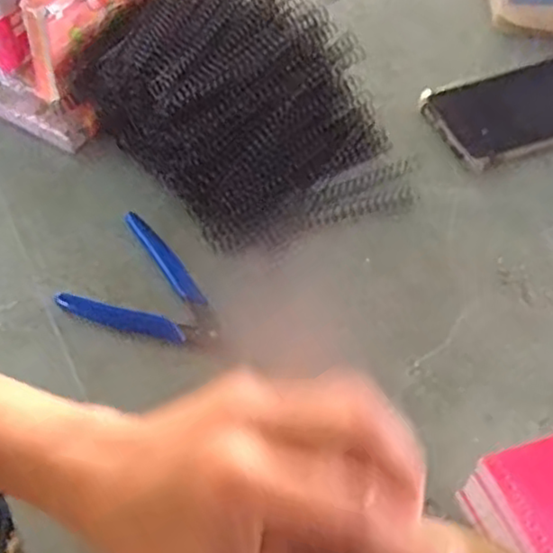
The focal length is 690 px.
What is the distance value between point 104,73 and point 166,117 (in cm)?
5.5

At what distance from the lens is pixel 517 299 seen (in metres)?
0.508

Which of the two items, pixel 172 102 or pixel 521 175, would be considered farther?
pixel 521 175

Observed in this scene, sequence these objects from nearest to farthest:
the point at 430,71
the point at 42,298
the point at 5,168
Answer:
the point at 42,298, the point at 5,168, the point at 430,71

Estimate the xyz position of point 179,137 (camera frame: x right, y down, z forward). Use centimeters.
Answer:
(-7.1, -9.9, 49.2)

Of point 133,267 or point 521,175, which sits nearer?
point 133,267

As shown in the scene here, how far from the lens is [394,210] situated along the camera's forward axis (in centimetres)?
53.4

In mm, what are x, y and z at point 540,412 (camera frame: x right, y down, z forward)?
(156, 84, 459)

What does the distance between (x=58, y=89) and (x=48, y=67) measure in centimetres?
1.8

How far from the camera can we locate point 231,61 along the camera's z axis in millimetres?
512

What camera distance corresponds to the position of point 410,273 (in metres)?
0.506

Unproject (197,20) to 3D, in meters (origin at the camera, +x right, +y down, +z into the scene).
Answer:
(-0.060, -0.188, 0.510)

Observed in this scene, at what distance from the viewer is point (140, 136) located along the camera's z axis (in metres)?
0.493

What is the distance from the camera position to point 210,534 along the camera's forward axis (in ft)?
0.698

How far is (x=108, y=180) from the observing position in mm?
508

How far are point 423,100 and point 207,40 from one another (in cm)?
18.7

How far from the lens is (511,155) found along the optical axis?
0.571 meters

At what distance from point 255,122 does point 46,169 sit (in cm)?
16.5

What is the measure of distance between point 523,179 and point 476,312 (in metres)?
0.129

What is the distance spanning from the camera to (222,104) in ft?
1.646

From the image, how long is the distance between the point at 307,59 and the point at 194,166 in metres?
0.131

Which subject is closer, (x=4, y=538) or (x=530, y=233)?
(x=4, y=538)

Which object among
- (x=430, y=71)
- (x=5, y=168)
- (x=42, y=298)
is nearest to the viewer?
(x=42, y=298)
